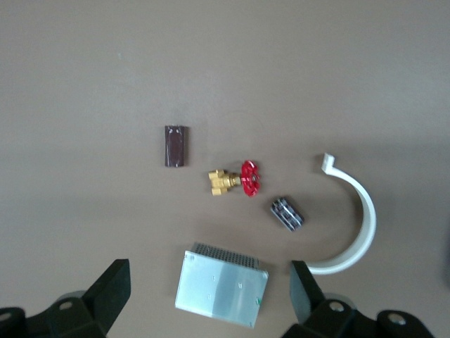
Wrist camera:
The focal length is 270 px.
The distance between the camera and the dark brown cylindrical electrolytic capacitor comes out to 0.40 m.
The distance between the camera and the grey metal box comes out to 0.42 m.
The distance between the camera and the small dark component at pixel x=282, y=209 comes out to 0.40 m.
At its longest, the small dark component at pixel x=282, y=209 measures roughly 0.05 m.
